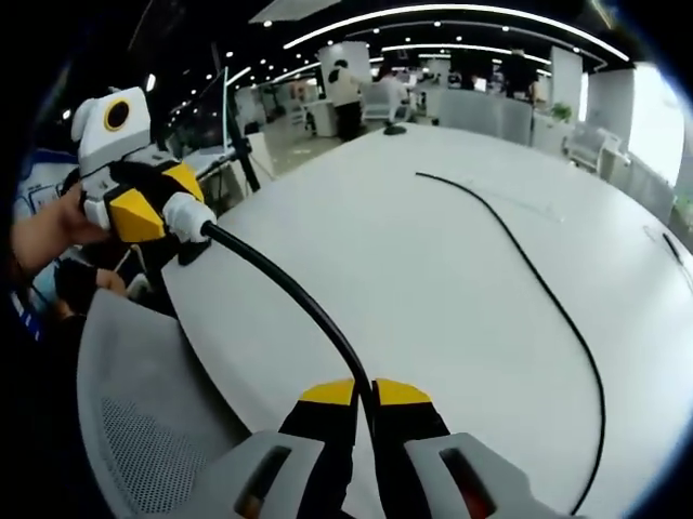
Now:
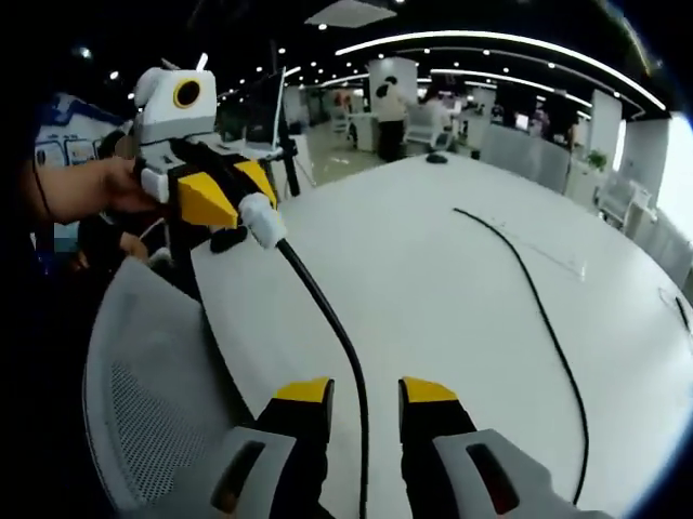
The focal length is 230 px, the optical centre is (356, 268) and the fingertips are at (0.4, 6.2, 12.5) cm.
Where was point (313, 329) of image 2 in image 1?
[288, 322]
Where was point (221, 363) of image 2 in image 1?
[206, 377]
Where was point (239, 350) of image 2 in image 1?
[219, 359]
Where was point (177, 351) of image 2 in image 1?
[160, 373]
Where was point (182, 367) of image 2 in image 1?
[168, 388]
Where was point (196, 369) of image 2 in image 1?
[182, 387]
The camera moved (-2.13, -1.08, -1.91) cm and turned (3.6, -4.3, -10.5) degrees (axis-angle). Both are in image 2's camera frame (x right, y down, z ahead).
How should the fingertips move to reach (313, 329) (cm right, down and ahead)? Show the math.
In image 1: (288, 322)
Lens distortion: too large to triangulate
Estimated depth ≈ 29.8 cm
Right of the camera ≈ -5.8 cm
Down from the camera ≈ 8.2 cm
Offset = (right, down, depth) − fingertips = (-5.8, 8.2, 29.8) − (0.4, 6.2, 12.5) = (-6.2, 2.0, 17.3) cm
Between the fingers? no
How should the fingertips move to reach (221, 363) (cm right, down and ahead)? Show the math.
In image 1: (206, 377)
Lens distortion: too large to triangulate
Estimated depth ≈ 26.7 cm
Right of the camera ≈ -19.4 cm
Down from the camera ≈ 13.7 cm
Offset = (right, down, depth) − fingertips = (-19.4, 13.7, 26.7) − (0.4, 6.2, 12.5) = (-19.8, 7.5, 14.2) cm
Between the fingers? no
